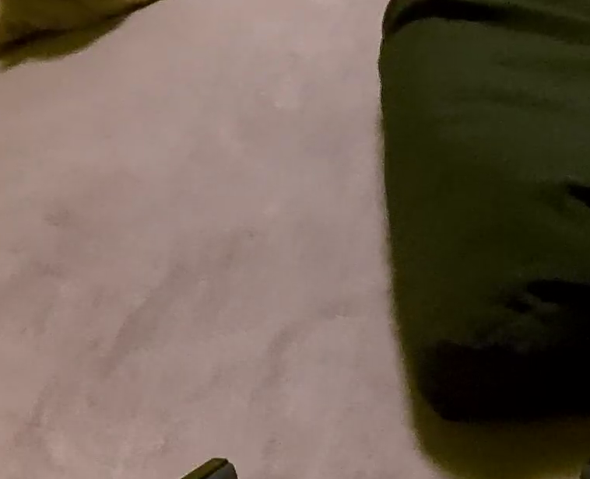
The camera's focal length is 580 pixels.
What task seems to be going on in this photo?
A gripper seems to be moving over a soft-looking surface, perhaps to handle the fabric there, though the exact task isn't clear.
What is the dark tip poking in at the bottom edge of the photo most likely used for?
Gripping and picking up objects
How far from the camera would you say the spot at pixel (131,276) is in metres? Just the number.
0.369
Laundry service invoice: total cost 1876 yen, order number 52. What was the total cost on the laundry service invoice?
The total cost was 1876 yen.
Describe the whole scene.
A pale pinkish surface with soft creases fills most of the view, with a large dark green fabric-like item along the right side. Part of a tan or brownish item shows in the top left corner, and a small dark tip pokes in at the bottom. The lighting is dim and the picture is slightly blurry.
